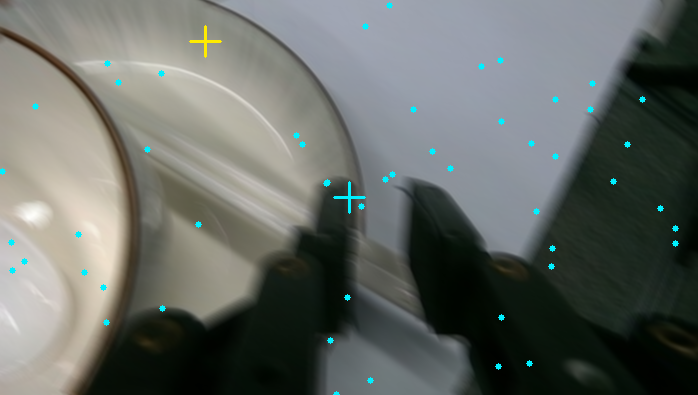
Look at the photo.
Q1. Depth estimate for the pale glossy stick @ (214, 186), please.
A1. 143 mm

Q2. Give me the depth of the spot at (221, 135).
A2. 150 mm

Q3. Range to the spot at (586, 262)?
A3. 827 mm

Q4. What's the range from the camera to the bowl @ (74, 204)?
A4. 128 mm

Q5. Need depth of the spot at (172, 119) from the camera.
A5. 150 mm

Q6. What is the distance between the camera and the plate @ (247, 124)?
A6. 151 mm

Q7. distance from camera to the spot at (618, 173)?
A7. 887 mm

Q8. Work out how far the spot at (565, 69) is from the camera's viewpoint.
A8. 191 mm

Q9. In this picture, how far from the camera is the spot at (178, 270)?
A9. 138 mm

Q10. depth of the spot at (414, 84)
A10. 178 mm

